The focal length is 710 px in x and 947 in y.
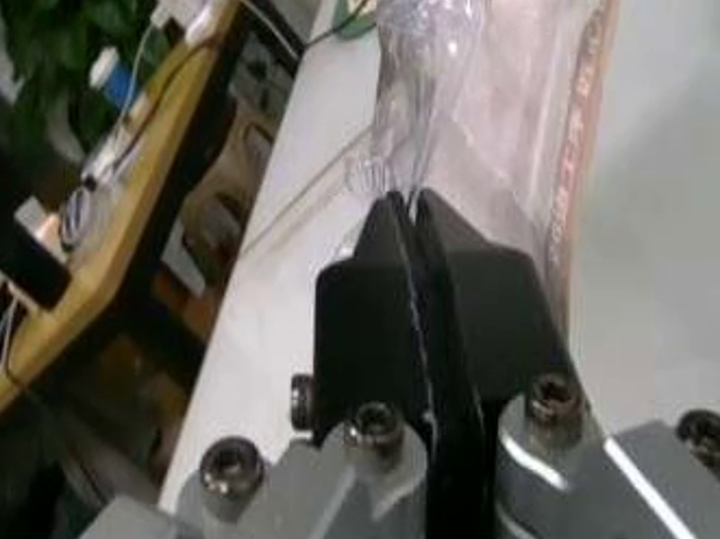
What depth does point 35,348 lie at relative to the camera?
1.208m

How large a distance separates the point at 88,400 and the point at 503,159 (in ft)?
6.098

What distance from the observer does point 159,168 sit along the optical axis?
121.3 cm

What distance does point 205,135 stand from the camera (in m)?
1.342

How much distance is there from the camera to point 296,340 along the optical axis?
42.7 centimetres

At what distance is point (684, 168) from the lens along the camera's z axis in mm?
262

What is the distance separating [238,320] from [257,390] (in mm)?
80

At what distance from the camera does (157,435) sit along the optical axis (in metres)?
1.986

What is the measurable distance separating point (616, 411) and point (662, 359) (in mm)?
19

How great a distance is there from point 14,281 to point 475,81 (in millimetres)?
1221

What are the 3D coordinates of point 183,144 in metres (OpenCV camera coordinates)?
(-0.322, -0.171, 1.270)

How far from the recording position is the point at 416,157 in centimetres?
16.9

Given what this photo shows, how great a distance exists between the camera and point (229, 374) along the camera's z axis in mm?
473

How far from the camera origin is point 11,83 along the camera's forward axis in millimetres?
2607

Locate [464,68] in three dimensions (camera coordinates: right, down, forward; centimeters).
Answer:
(2.5, -3.6, 16.9)

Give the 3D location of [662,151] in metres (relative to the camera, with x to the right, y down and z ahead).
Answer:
(0.117, -0.035, 0.275)
